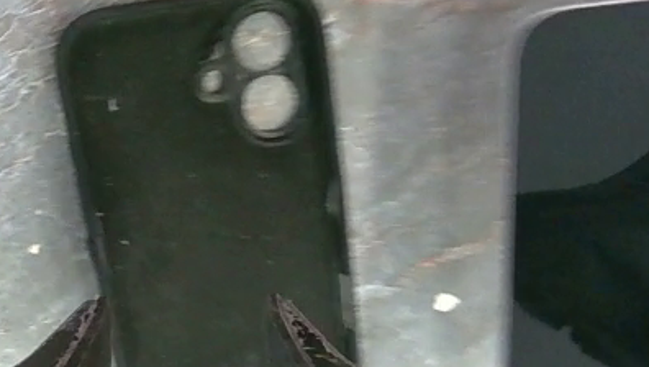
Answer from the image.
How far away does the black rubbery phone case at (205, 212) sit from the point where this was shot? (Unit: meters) 0.207m
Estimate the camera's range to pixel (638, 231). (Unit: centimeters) 17.2cm
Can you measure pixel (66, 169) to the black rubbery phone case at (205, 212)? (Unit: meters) 0.042m
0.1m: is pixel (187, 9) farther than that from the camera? Yep
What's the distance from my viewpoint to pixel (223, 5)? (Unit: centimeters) 19.9cm
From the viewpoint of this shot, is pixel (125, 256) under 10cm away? Nope
